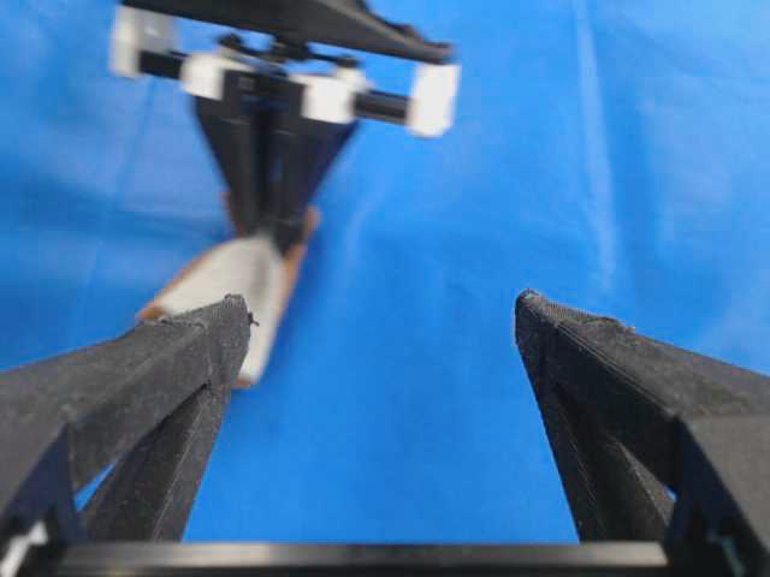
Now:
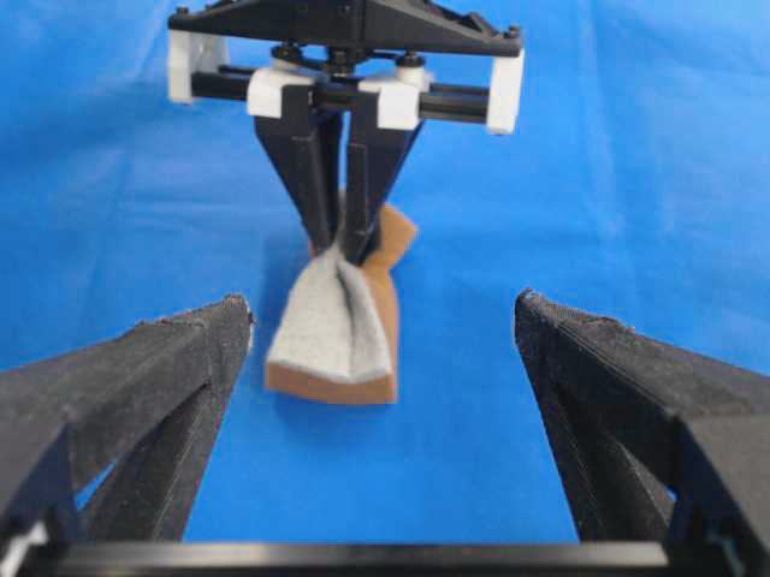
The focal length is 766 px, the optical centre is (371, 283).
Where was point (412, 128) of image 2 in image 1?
moved
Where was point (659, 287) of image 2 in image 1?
[648, 293]
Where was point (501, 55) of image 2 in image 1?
moved
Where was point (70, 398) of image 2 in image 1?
on the gripper
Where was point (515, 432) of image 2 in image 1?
[498, 432]
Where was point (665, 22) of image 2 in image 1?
[665, 29]
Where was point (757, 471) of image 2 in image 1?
on the gripper
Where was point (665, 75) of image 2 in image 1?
[663, 82]
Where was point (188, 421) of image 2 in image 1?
on the gripper
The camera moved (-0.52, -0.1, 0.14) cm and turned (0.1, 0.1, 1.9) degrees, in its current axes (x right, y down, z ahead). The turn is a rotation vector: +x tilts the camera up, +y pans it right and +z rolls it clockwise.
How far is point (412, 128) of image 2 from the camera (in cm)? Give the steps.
Match in image 1: it moved, so can't triangulate
Estimated depth ~ 28.0 cm
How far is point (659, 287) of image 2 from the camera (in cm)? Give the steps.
Match in image 1: (648, 293)
Lens distortion: small
Without the rotation = (648, 293) rotated by (-0.1, -0.1, -1.9) degrees = (647, 285)
Shift in x = 647 - 659 = -12 px
Pixels from centre = 647 - 371 = 276 px
Depth = (focal length * move right - pixels from centre * move ahead) / shift = (766 * (-0.52) - 276 * 0.14) / (-12) = (-398.32 - 38.64) / (-12) = -436.96 / (-12) = 36.4 cm
